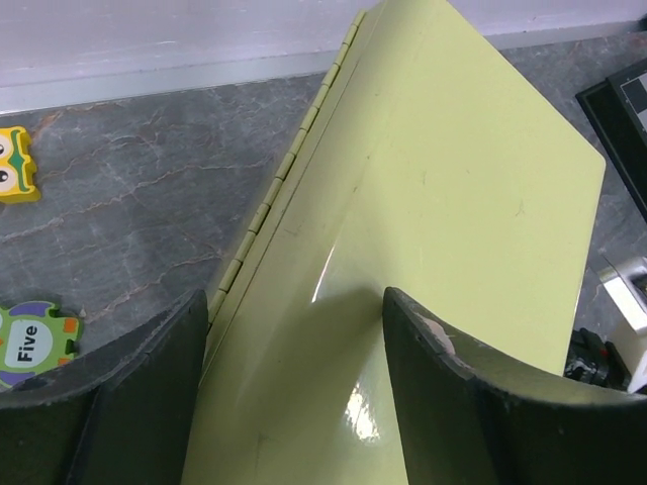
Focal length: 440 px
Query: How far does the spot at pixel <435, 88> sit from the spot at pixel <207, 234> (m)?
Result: 0.211
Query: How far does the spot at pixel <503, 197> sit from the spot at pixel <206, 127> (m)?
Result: 0.245
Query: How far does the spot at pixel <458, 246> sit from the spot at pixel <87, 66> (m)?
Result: 0.310
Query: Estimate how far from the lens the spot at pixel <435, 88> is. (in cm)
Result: 17.8
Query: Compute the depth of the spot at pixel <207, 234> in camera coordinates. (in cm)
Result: 33.1
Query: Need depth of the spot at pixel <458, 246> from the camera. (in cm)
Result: 17.3
